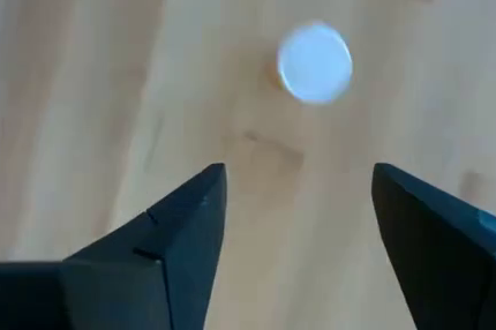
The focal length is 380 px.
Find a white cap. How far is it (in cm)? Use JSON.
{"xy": [315, 62], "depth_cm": 12.7}
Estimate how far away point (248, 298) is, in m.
0.199
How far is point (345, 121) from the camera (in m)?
0.193
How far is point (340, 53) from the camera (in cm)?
12.7
